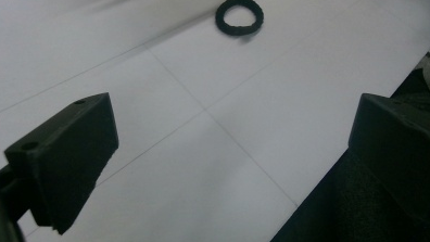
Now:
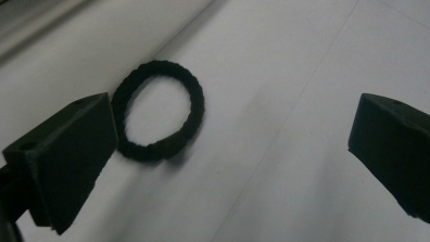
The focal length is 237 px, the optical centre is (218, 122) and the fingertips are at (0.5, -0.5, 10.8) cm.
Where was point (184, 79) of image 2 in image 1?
[254, 9]
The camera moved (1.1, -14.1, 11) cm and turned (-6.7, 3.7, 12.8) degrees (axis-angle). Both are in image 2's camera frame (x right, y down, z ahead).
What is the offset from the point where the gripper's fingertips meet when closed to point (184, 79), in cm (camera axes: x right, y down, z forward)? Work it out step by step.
In image 1: (254, 9)
Lens distortion: small
Corrected for the turn = (254, 9) rotated by (6.7, -3.7, -12.8) degrees = (210, -30)
Parallax in y = -30 - 79 = -109 px
Pixels from centre = -30 - 122 = -152 px
Depth = (focal length * move down - pixels from centre * move ahead) / parallax = (237 * (-14.1) - (-152) * 11) / (-109) = (-3341.7 - (-1672)) / (-109) = -1669.7 / (-109) = 15.3 cm
Right of the camera = (x - centre x) * depth / focal length = (184 - 218) * 15.3 / 237 = -2.2 cm
Down from the camera = (y - centre y) * depth / focal length = (79 - 122) * 15.3 / 237 = -2.8 cm
From the fingertips = (right, down, depth) - fingertips = (-2.2, -2.8, 15.3) - (0.5, -0.5, 10.8) = (-2.7, -2.3, 4.5) cm
Between the fingers? no
